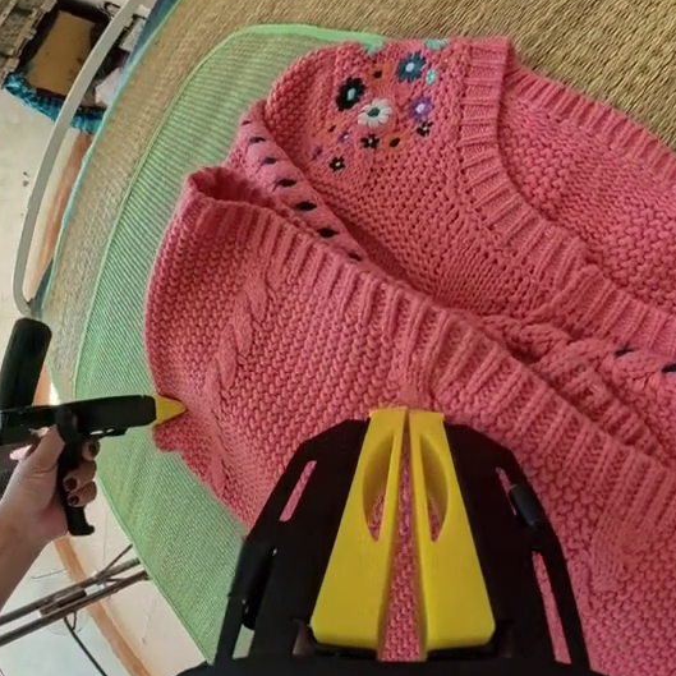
[INFO] line length the surface at (198, 587) to the surface at (615, 410): 46 centimeters
[INFO] direct distance the surface at (113, 473)–the surface at (302, 281): 47 centimeters
[INFO] the surface at (113, 473) behind the surface at (582, 410) (depth): 34 centimeters
[INFO] depth to the surface at (615, 410): 12 centimeters
[INFO] spatial distance the surface at (261, 283) to the surface at (575, 267): 17 centimeters
[INFO] the surface at (261, 283) distance from lens: 21 centimeters
